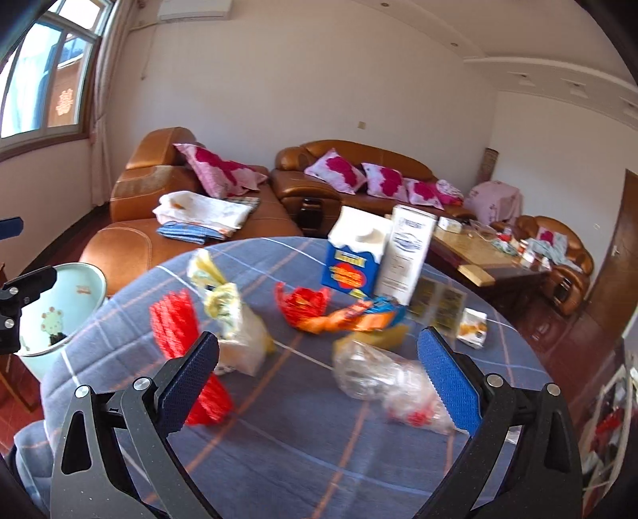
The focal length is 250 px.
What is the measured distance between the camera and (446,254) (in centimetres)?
109.6

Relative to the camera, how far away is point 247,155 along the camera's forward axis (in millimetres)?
2375

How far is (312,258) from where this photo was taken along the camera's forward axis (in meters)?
0.408

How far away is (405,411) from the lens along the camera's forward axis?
0.157 m

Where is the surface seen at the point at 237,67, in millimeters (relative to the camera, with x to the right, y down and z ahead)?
(-807, -1998, 1854)

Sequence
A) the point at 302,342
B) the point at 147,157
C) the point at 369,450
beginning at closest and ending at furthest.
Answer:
the point at 369,450, the point at 302,342, the point at 147,157

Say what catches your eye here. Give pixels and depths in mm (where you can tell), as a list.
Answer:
- clear crumpled bag [383, 379]
- low coffee table [487, 260]: 1118 mm
- white carton [411, 256]: 306 mm
- blue carton [355, 260]: 321 mm
- yellowish plastic bag [235, 331]: 174 mm

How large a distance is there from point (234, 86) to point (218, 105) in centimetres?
26.6

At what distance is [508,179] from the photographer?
297.8 cm

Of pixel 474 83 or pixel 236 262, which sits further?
pixel 474 83

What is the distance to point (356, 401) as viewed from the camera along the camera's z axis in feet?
0.629

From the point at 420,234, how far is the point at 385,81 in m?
3.102

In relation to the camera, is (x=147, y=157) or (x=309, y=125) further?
(x=309, y=125)

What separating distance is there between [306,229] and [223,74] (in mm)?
1874

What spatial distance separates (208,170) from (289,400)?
4.663 ft

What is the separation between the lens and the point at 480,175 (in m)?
3.422

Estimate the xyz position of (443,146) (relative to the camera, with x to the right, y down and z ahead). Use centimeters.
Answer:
(188.3, -169.9, 299.6)

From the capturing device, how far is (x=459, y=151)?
312.6 cm
